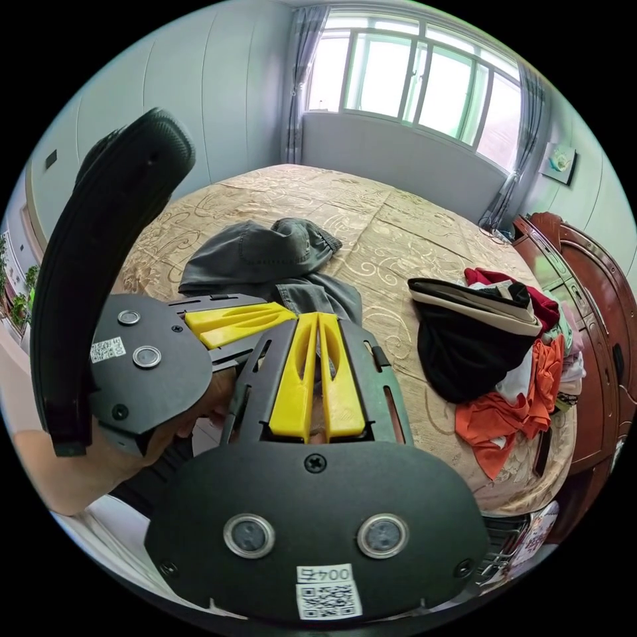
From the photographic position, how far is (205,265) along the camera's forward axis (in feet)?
1.50

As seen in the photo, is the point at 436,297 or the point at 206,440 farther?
the point at 206,440

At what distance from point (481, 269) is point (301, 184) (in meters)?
1.29

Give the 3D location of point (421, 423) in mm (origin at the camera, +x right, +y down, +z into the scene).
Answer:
(232, 227, 351)

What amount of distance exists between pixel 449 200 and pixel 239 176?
8.010 feet

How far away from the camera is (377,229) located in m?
0.82

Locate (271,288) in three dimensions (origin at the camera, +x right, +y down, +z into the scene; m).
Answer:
(-0.139, -0.101, 0.513)

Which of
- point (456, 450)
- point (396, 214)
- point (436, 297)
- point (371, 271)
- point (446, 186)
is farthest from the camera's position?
point (446, 186)

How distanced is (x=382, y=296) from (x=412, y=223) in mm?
735

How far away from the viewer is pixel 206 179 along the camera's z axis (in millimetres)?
1529

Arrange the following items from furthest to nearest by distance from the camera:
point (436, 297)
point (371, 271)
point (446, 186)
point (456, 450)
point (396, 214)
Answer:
point (446, 186)
point (396, 214)
point (371, 271)
point (436, 297)
point (456, 450)

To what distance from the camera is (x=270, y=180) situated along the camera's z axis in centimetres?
119.5

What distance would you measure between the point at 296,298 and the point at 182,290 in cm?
32.3

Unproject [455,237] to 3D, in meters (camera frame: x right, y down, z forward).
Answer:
(0.902, -0.571, 0.969)

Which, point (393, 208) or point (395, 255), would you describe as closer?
point (395, 255)

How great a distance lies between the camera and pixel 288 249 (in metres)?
0.48

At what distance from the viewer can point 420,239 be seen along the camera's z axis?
0.84m

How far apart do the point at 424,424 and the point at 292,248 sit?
0.55 meters

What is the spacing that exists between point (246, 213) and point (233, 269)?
548 mm

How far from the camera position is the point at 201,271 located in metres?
0.45

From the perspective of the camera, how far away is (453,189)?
1608 mm

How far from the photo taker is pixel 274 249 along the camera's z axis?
0.47 metres

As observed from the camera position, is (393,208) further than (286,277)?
Yes
